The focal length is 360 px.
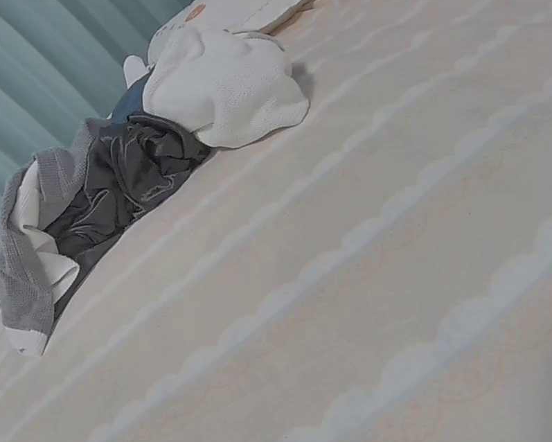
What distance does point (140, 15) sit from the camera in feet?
4.392

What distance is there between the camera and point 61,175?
34.8 centimetres

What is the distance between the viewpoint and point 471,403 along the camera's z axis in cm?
11.2

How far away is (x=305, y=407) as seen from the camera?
0.141 metres

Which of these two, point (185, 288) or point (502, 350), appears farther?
point (185, 288)

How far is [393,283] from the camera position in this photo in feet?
0.549

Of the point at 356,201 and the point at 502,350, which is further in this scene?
the point at 356,201

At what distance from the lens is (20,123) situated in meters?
1.268

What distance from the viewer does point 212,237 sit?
275mm

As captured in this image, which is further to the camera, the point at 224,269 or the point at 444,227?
the point at 224,269

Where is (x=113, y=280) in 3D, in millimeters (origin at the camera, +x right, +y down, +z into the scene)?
(-151, 51, 312)

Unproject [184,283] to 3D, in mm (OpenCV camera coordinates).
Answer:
(-65, 44, 250)

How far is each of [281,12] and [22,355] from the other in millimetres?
654

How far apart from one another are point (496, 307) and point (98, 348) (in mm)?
264

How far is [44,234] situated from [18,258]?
0.043 m

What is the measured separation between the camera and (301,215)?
238 millimetres

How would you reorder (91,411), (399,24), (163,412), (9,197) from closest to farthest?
(163,412), (91,411), (9,197), (399,24)

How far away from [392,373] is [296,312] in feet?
0.203

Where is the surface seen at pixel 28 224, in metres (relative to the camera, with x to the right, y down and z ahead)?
(-0.249, -0.009, 0.316)

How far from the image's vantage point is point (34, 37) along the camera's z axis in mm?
1179

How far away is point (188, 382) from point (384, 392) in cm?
10.8

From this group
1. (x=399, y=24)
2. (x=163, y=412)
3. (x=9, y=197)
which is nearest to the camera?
(x=163, y=412)

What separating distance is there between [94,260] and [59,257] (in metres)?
0.040
